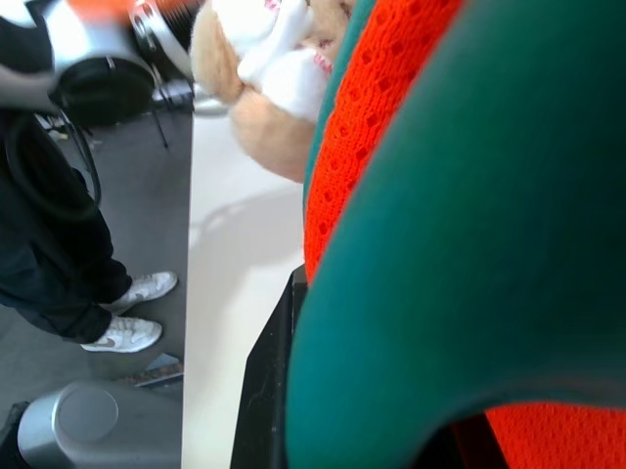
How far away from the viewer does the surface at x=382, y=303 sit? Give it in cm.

Roughly 5.0 centimeters from the viewpoint.

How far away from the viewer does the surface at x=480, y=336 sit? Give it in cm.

Roughly 4.9 centimeters from the viewpoint.

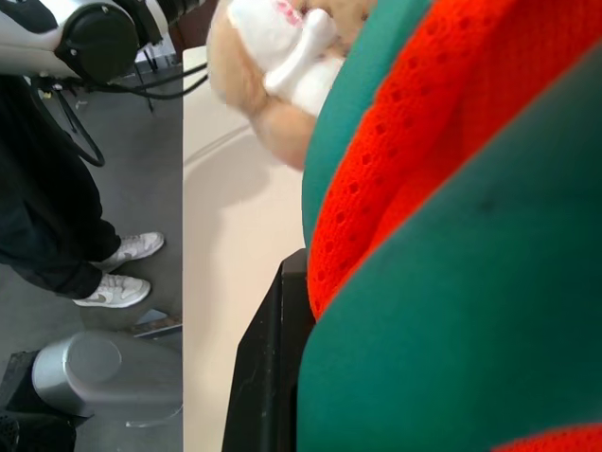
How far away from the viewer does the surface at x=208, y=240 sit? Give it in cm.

Roughly 34.3 centimeters from the viewpoint.

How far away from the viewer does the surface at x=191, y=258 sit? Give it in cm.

Roughly 33.3 centimeters from the viewpoint.

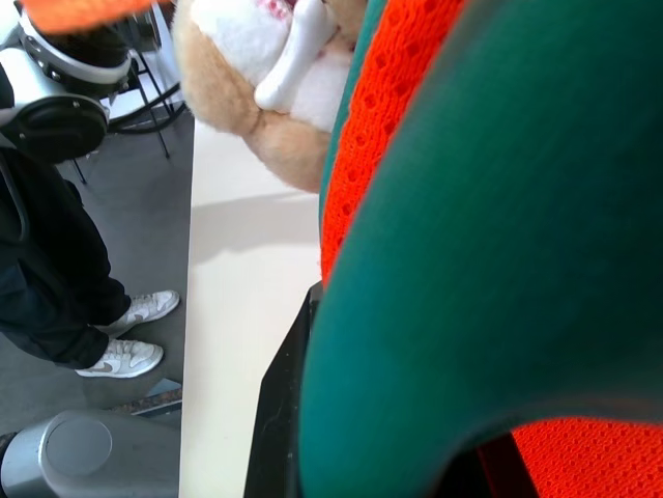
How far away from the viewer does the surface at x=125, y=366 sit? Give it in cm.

Roughly 128.5 centimeters from the viewpoint.

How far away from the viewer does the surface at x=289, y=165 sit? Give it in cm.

Roughly 10.3 centimeters from the viewpoint.

